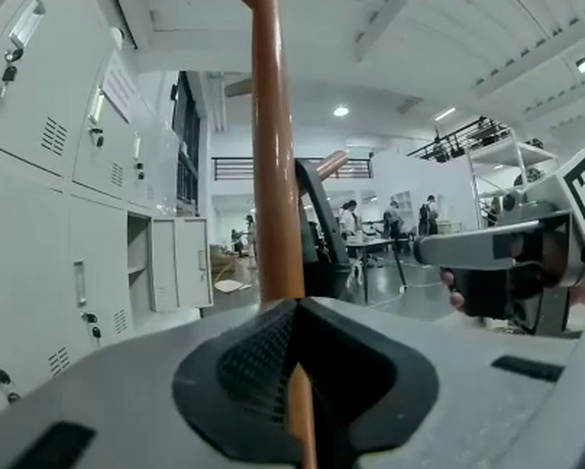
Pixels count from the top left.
* **farther from viewpoint the pole near <275, 142> vs the spot at <342, 184>:** The spot at <342, 184>.
* **range offset the spot at <429, 168> behind the spot at <422, 278>:** 118 cm.
* **the spot at <411, 131> depth:** 444 cm.
* **foreground pick, the spot at <129, 223> vs the spot at <443, 87>:** The spot at <129, 223>.
* **distance camera to the spot at <213, 96>:** 459 cm.
* **Distance (the pole near <275, 142>, the spot at <411, 131>):** 566 cm.
